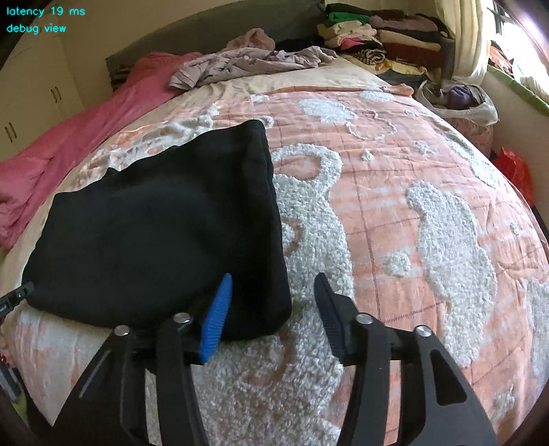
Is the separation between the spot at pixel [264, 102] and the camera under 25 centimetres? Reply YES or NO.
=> NO
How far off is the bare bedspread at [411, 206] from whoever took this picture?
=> ~16.2 centimetres
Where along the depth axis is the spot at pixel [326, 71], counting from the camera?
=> ~58.1 centimetres
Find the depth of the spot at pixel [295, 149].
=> ~24.6 centimetres
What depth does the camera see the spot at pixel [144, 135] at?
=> ~39.9 centimetres
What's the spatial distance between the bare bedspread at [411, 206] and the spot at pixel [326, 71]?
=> ~67.6 centimetres
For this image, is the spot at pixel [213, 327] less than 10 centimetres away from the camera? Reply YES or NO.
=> YES
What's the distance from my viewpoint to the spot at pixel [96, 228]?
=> ~16.1 centimetres
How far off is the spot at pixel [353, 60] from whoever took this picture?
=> ~95.5 centimetres
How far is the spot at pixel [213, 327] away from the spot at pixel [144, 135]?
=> ~49.8 centimetres
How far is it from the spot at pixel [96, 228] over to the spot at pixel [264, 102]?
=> ~39.3 centimetres
